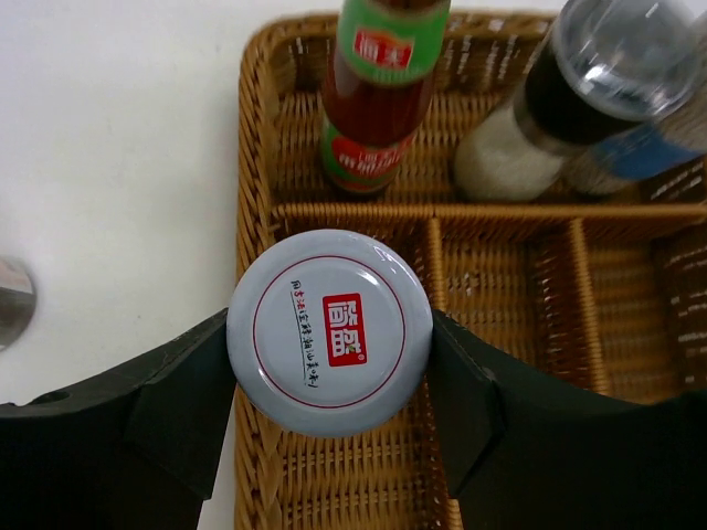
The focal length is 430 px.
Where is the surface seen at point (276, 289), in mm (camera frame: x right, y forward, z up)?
(-19, 119, -5)

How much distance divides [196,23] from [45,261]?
0.655ft

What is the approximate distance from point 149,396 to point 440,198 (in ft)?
0.816

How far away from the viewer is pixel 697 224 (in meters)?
0.263

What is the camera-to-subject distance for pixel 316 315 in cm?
12.0

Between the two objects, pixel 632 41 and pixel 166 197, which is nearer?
pixel 632 41

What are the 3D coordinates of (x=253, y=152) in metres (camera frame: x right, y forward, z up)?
(-0.051, 0.237, 0.065)

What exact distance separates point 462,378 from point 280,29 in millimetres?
235

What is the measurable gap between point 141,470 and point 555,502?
0.069 metres

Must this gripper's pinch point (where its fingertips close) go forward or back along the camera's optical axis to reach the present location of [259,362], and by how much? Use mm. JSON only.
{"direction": "back", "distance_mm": 31}

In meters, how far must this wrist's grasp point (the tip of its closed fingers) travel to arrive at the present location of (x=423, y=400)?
0.137

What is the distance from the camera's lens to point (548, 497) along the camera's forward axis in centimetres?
6.1

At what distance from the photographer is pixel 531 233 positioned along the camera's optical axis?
27.2 centimetres

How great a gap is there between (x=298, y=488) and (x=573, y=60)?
0.256 metres

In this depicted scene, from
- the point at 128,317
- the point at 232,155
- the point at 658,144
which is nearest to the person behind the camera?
the point at 658,144

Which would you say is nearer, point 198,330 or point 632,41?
point 198,330

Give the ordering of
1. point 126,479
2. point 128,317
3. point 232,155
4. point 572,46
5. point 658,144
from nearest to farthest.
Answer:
point 126,479 < point 572,46 < point 658,144 < point 128,317 < point 232,155

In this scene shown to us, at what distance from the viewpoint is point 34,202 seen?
0.925ft

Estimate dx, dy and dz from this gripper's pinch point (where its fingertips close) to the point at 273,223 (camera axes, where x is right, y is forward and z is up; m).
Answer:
(-0.035, 0.088, 0.043)

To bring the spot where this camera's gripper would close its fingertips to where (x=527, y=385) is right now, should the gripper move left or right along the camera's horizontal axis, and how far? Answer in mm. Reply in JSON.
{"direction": "right", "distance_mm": 38}

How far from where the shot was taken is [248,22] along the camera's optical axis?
320 millimetres

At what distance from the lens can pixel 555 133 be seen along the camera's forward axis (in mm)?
202

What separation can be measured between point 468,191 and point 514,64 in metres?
0.095

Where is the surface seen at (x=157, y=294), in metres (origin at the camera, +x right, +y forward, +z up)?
(-0.121, 0.277, -0.015)

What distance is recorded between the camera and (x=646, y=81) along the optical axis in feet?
0.555

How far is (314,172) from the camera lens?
0.292 metres
